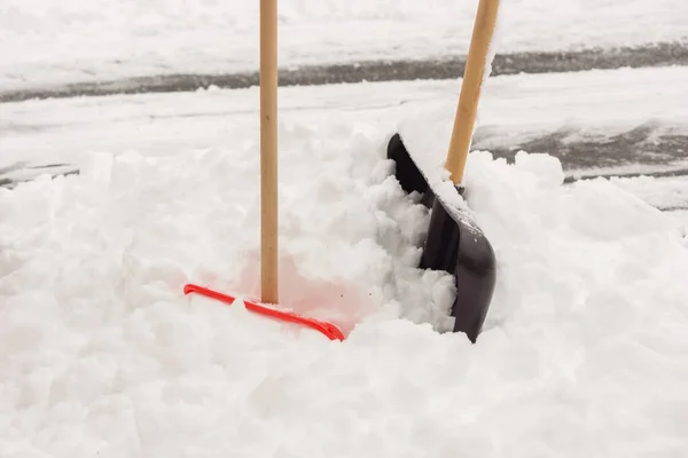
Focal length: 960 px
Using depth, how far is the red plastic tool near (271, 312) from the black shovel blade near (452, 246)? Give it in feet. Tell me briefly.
Just about 1.2 ft.
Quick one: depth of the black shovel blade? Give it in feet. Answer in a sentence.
It's about 6.1 ft away.
